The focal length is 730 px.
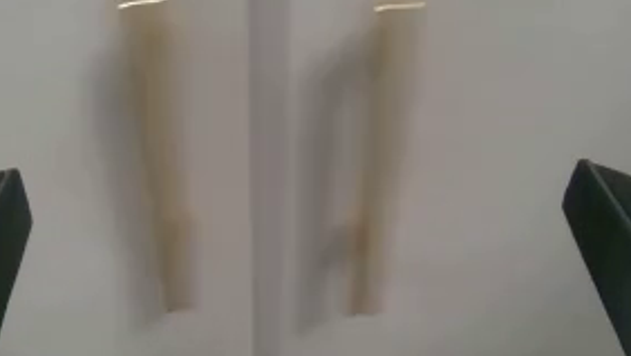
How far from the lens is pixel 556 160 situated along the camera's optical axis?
26.2 cm

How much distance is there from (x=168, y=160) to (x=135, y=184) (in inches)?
0.77

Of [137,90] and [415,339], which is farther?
[415,339]

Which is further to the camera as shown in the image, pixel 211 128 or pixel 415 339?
pixel 415 339

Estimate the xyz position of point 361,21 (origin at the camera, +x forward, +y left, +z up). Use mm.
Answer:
(222, -12, 46)

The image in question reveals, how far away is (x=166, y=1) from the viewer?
0.213 metres

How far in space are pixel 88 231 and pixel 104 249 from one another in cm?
1.1

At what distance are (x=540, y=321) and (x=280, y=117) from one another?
15.6 cm

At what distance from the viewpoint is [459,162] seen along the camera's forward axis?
0.260 m

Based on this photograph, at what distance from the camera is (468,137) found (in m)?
0.253

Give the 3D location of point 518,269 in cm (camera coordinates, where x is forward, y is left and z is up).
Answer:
(29.8, -7.9, -3.7)

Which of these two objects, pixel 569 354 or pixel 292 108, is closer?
pixel 292 108

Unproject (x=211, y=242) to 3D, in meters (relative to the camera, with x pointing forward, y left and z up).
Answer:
(0.278, 0.041, -0.025)

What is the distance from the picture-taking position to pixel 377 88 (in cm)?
23.6

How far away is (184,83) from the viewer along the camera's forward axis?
0.759 feet

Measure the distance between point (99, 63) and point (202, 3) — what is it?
0.038 metres

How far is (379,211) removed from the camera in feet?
0.865

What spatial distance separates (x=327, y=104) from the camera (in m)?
0.241

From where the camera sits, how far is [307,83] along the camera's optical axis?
235mm

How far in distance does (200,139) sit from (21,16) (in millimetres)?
68

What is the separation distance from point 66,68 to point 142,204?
0.060m
